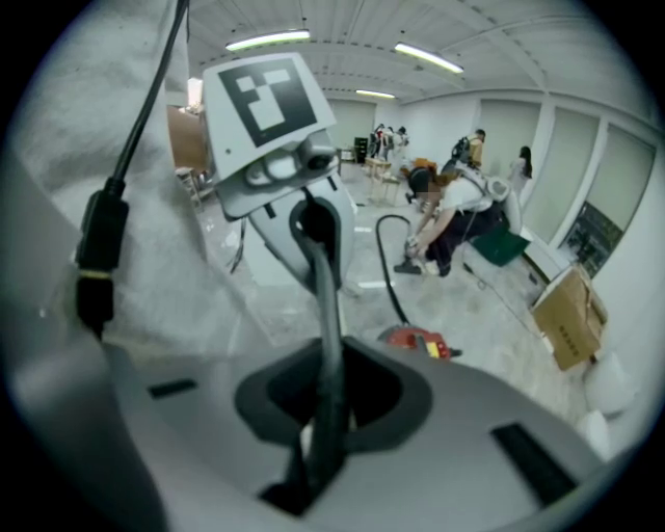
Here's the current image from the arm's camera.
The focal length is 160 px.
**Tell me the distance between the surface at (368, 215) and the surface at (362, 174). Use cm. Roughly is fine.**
Approx. 289 centimetres.

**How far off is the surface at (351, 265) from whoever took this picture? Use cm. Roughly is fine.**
Approx. 139 centimetres.

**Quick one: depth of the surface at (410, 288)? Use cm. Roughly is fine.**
Approx. 121 centimetres.

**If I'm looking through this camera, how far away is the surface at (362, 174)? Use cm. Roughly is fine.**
Approx. 428 centimetres.

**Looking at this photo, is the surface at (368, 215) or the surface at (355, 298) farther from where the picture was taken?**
The surface at (368, 215).

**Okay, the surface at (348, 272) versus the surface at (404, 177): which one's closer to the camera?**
The surface at (348, 272).

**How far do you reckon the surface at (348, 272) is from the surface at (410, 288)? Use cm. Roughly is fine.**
Approx. 54 centimetres.

